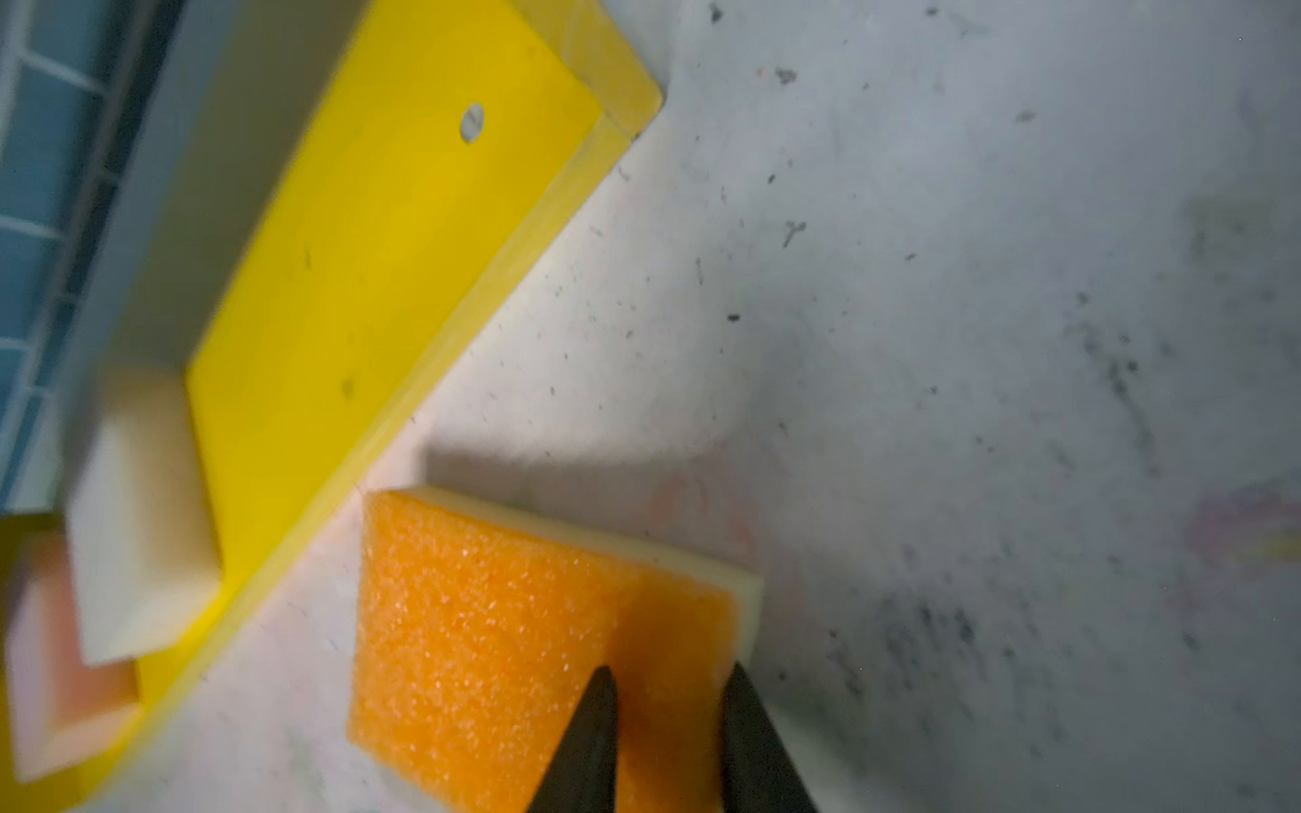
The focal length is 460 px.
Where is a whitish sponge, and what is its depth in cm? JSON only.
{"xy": [146, 568], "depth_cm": 17.5}
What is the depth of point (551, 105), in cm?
11.3
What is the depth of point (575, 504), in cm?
12.3
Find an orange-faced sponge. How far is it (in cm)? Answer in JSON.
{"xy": [503, 599], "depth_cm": 10.2}
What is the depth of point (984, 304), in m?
0.082
